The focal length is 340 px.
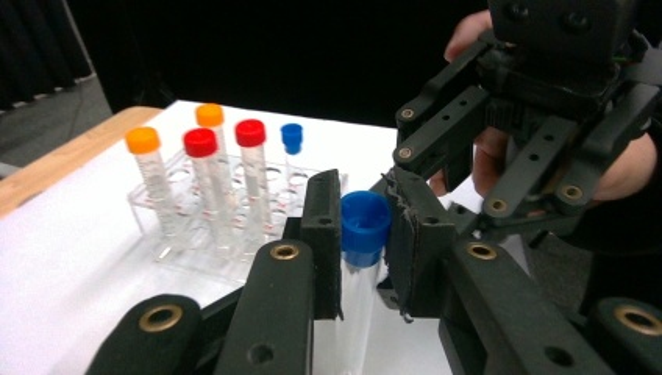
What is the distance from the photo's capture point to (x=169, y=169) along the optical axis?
11.14 inches

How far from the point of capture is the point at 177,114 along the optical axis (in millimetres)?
515

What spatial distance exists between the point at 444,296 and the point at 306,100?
1.000 m

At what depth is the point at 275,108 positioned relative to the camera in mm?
1112

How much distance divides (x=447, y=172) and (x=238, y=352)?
0.141 m

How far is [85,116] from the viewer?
1818mm

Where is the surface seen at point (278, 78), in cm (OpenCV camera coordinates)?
(-16.0, -33.3, 103.5)

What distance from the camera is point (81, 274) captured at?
0.283 m

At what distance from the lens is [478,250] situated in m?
0.072

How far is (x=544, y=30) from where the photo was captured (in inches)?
4.93

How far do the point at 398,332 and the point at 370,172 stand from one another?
199 mm

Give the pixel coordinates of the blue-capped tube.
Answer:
(363, 224)

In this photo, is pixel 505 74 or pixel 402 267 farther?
pixel 505 74

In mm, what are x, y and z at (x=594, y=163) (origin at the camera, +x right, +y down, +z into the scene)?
(85, -8, 108)

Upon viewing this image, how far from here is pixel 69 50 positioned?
2.049 meters

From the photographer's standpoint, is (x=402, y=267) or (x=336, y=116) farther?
(x=336, y=116)

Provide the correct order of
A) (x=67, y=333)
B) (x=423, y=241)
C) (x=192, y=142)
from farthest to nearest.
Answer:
(x=67, y=333)
(x=192, y=142)
(x=423, y=241)

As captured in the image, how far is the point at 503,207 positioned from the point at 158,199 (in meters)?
0.237
